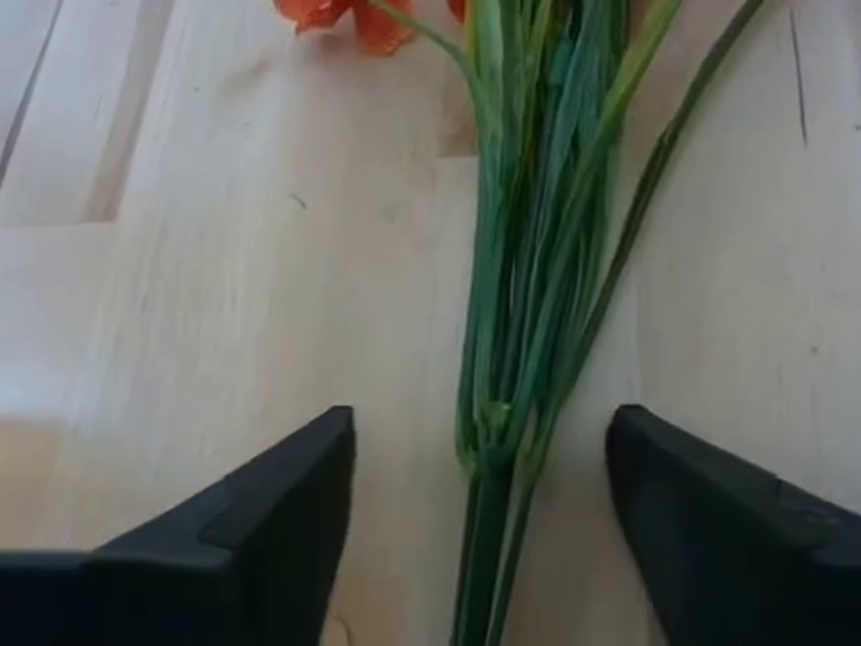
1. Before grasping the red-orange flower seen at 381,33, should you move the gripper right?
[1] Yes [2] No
[2]
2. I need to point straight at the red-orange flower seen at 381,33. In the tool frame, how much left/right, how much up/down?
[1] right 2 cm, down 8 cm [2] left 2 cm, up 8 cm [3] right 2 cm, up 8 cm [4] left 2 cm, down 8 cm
[2]
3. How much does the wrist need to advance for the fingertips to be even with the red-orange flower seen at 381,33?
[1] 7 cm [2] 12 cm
[1]
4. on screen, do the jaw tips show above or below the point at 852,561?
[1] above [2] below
[1]
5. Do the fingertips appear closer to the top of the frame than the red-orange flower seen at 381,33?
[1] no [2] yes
[1]
